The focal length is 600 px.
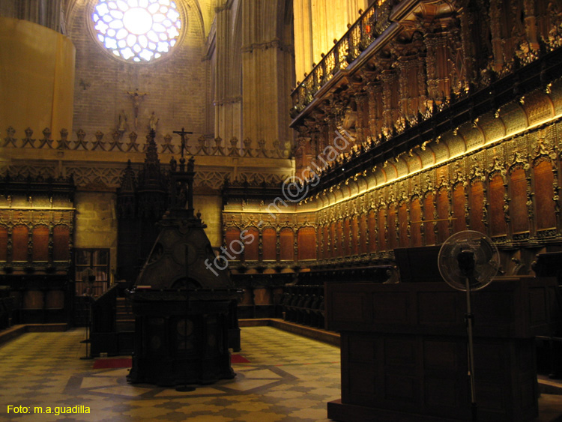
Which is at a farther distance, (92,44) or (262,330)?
(92,44)

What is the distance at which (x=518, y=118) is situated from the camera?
8531mm

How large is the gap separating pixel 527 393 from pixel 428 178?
795 cm

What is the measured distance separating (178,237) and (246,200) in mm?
11155

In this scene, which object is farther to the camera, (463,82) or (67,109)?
(67,109)

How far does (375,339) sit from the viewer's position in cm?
422

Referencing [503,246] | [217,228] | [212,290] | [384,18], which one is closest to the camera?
[212,290]

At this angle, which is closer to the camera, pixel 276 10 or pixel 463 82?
pixel 463 82

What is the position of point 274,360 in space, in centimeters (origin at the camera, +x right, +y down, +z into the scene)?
(-9, 207, 823)

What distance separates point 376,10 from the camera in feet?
44.9

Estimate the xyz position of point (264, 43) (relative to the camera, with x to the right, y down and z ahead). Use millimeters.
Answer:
(-715, -7113, 25219)

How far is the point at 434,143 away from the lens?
35.5 ft

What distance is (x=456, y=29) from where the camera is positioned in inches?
443

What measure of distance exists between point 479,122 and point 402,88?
12.9ft

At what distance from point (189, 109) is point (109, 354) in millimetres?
26838

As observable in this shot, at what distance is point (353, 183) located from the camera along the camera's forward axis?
49.1 ft

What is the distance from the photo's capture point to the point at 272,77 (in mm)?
24828

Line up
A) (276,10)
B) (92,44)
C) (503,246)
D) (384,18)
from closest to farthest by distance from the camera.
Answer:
1. (503,246)
2. (384,18)
3. (276,10)
4. (92,44)

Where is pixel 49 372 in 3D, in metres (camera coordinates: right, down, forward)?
(-2.85, 2.00, 7.35)

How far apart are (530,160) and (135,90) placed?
27.9 metres

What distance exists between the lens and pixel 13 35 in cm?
2038

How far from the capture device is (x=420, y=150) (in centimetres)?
1135

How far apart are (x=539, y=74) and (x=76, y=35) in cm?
3046
